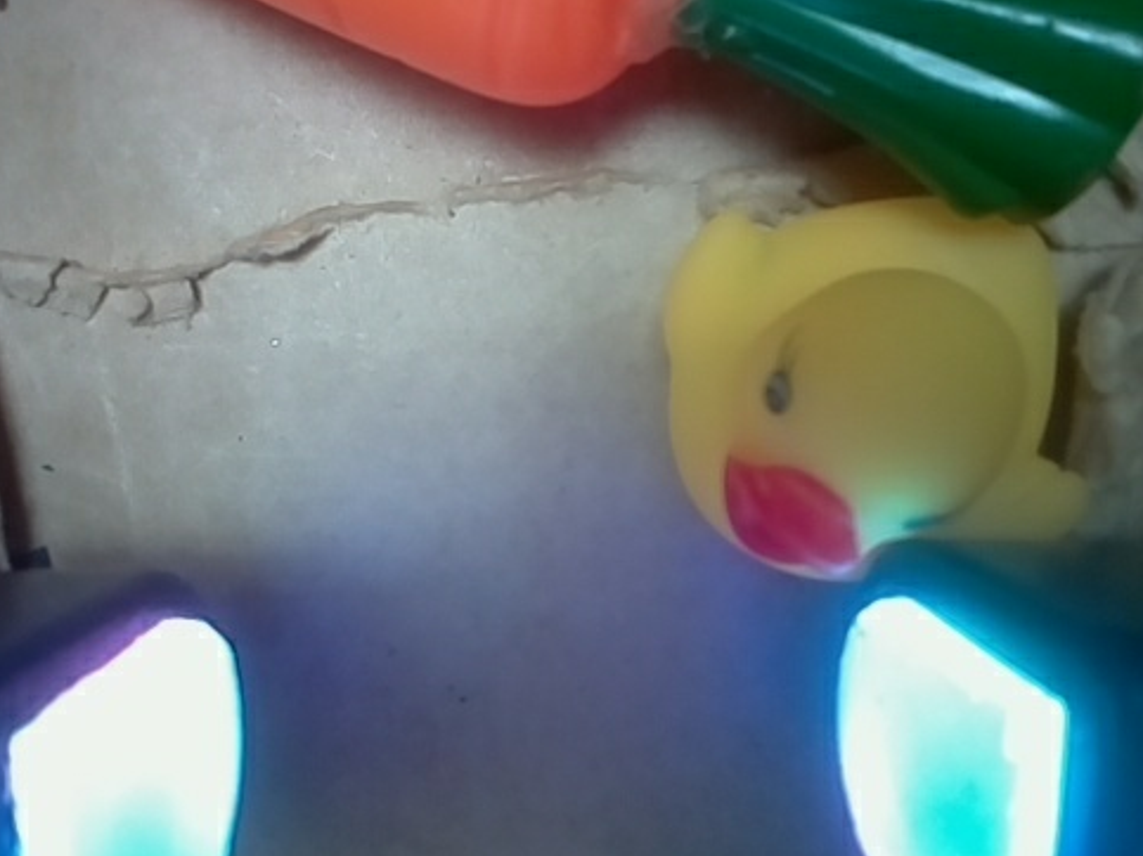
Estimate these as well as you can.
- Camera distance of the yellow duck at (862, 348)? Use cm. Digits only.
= 6.2
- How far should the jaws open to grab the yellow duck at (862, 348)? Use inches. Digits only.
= 1.3
